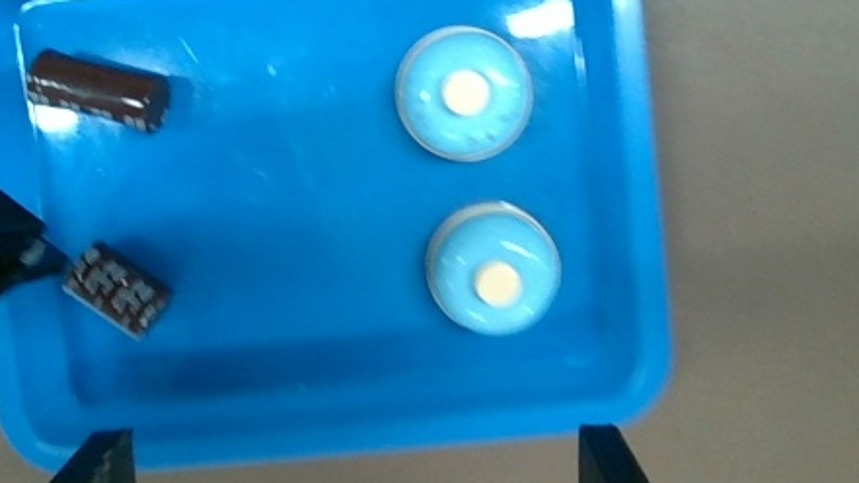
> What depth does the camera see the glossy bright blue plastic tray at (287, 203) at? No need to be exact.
387 mm
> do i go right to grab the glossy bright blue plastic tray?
no
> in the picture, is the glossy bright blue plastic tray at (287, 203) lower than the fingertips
no
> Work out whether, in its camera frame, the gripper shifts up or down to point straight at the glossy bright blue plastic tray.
up
